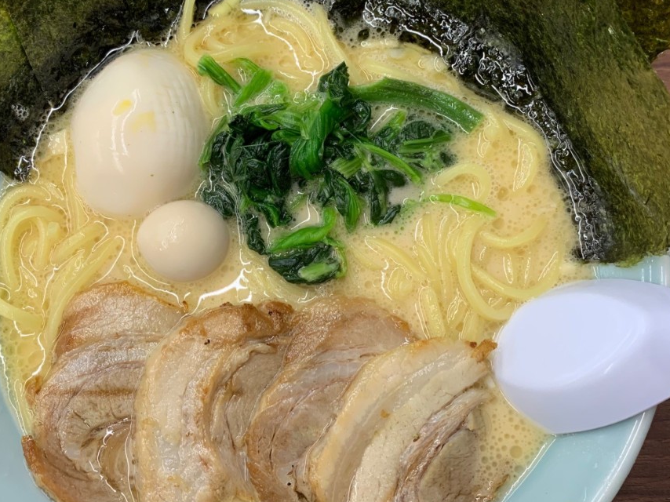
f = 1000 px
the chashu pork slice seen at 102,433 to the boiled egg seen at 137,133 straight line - 4 in
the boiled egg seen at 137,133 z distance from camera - 12 in
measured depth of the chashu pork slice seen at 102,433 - 12 in
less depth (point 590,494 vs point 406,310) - Point 590,494
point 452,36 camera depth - 13 in
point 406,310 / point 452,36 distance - 4 in
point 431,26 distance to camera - 13 in
